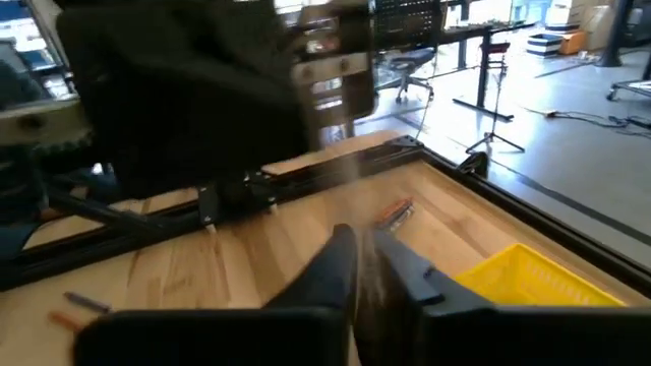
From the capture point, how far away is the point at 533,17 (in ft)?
14.331

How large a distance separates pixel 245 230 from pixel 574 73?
14.971 ft

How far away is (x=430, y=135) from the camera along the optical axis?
2.809 meters

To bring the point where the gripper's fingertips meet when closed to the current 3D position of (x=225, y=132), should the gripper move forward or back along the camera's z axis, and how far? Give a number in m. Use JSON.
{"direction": "back", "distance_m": 0.022}

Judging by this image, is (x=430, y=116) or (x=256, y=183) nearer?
(x=256, y=183)

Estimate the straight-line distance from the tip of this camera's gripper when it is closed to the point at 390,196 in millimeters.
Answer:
465

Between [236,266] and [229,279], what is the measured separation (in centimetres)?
2.2

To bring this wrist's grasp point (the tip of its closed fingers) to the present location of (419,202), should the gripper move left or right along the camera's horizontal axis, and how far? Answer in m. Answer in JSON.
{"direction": "right", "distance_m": 0.133}

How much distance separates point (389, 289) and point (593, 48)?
562.9 centimetres

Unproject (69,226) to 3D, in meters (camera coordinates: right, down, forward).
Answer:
(-0.470, 0.077, 0.585)

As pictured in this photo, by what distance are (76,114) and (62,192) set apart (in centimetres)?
45.8

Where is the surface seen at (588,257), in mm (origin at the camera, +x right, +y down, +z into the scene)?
(307, 89, 391)

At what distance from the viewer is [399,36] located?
7.148 feet

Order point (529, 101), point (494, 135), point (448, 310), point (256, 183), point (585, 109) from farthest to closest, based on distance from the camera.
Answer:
point (529, 101) → point (585, 109) → point (494, 135) → point (256, 183) → point (448, 310)

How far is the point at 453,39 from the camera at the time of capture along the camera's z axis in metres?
2.414

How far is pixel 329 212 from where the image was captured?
545 millimetres

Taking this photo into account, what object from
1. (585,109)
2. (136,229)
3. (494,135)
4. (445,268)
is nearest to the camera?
(445,268)

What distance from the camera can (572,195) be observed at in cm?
188.8

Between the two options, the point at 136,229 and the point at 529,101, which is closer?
the point at 136,229

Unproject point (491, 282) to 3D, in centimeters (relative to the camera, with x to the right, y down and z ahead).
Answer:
(16.8, 10.4, 34.6)

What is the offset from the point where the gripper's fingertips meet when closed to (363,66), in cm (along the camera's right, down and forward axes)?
(0.5, -7.7, 5.5)

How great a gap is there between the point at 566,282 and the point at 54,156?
393 mm

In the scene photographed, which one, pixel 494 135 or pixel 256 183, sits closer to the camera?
pixel 256 183

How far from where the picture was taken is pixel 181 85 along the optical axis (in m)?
0.086

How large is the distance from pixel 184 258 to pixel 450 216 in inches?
15.87

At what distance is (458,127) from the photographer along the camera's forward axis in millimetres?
2890

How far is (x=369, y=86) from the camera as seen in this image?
0.169m
